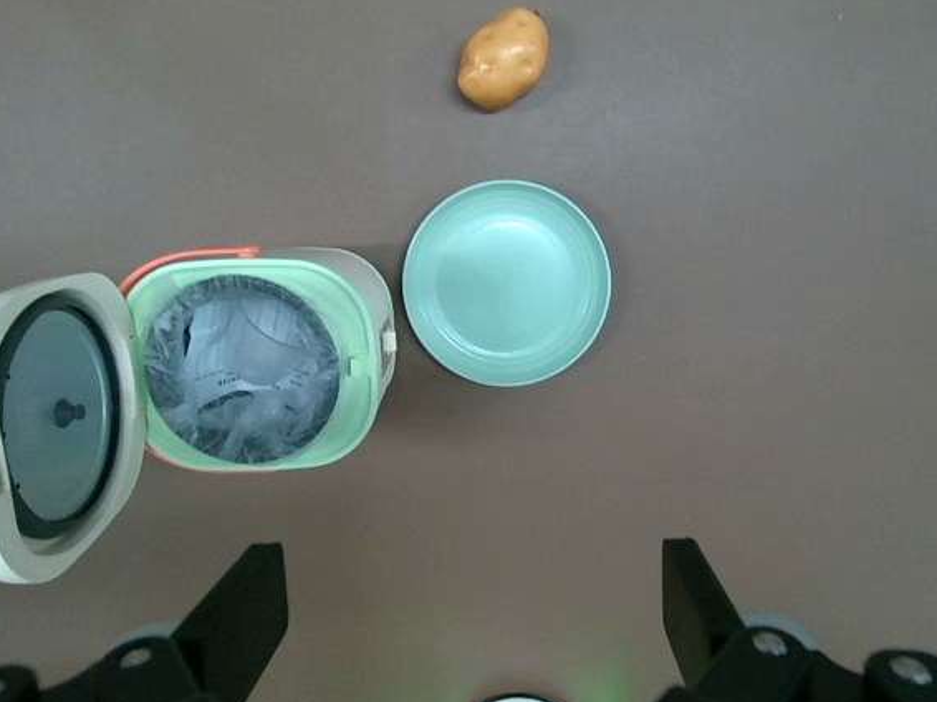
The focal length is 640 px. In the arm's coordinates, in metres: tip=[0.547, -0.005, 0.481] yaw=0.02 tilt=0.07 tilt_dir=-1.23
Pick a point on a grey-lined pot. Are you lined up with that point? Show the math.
Grey-lined pot: pixel (250, 371)
Going straight down, the gripper lands at: (500, 272)
Offset right in the image ~ -0.176 m
Offset up in the image ~ -0.040 m
Image right, in the arm's axes = (cos(yaw), sin(yaw)) = (cos(0.02), sin(0.02)) = (1.000, 0.020)
Image up, in the arm's axes = (-sin(yaw), cos(yaw)) = (-0.020, 1.000)
Move = offset right * image right + offset up * image up = -0.176 * (1.000, 0.020) + (-0.040) * (-0.020, 1.000) = (-0.175, -0.044) m
Target = tip + move = (0.547, -0.005) + (-0.175, -0.044) = (0.372, -0.049) m
Distance to move = sqrt((-0.175)**2 + (-0.044)**2) = 0.180 m
Lined up (within 0.02 m)? 0.180 >= 0.02, so no
